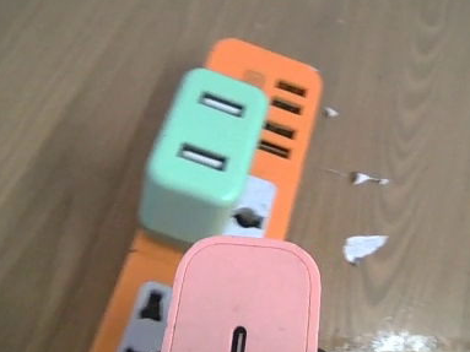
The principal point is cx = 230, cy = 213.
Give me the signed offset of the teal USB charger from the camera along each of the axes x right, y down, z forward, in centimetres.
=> [-0.7, -1.6, 12.8]
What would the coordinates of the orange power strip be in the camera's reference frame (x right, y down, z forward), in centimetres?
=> [2.5, -5.5, 20.1]
